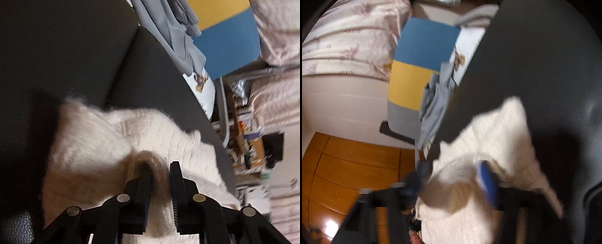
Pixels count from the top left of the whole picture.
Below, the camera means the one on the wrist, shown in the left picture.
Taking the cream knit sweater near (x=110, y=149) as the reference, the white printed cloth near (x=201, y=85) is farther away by 634 mm.
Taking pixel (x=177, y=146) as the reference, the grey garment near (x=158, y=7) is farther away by 285 mm.
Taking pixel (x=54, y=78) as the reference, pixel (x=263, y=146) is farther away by 2008 mm.
